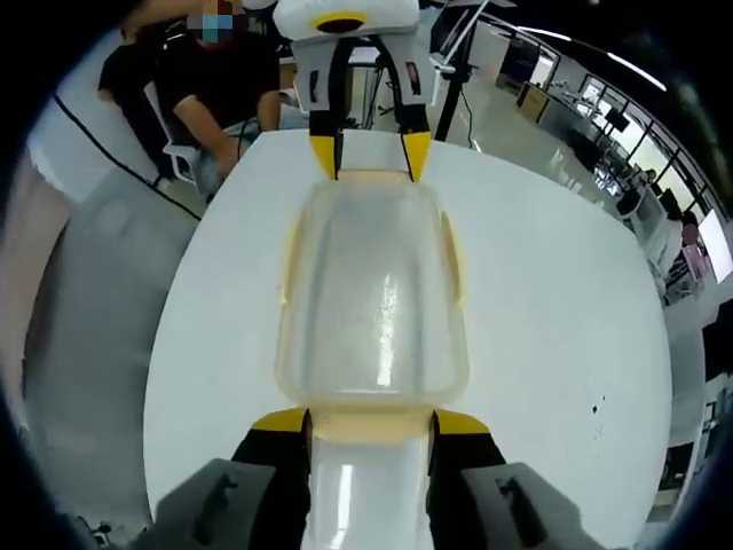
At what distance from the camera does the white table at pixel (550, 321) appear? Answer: Roughly 25.2 cm.
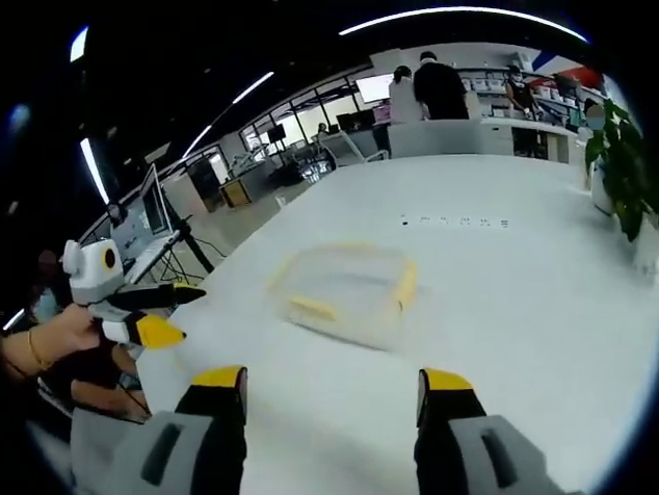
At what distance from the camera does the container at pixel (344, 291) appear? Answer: Roughly 33.3 cm.
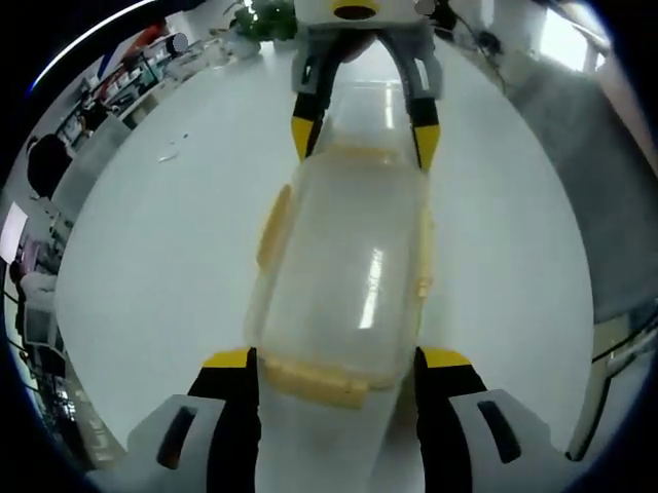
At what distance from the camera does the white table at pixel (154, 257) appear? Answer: Roughly 17.7 cm.
